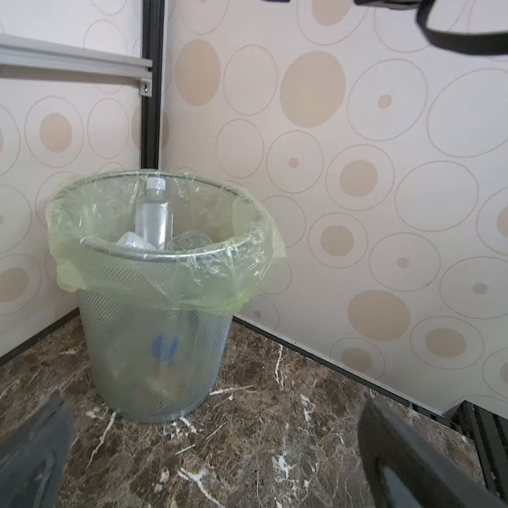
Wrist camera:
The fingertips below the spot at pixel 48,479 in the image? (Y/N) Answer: N
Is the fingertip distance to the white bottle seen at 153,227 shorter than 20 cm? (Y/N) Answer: N
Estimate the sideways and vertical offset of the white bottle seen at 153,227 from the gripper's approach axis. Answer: left: 8.9 cm / down: 8.6 cm
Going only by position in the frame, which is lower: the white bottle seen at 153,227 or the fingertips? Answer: the fingertips
